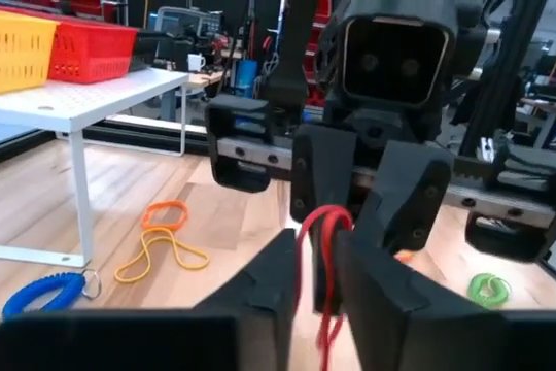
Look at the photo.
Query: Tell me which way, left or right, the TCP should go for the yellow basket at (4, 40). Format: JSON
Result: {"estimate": "left"}
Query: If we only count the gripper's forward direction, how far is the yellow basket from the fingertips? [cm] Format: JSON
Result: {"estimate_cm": 17.4}
